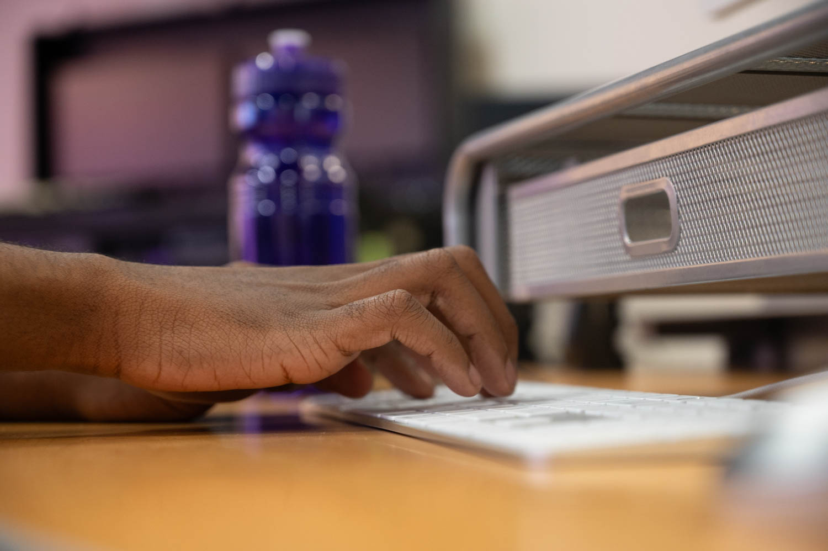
> Width of the translucent purple bottle seen at 290,160 please. (Unit: inches) Tell me briefly.
Around 2.9 in, I'd say.
> Would you say the translucent purple bottle seen at 290,160 or the silver drawer handle is farther from the camera? Answer in a sentence.
That's the translucent purple bottle.
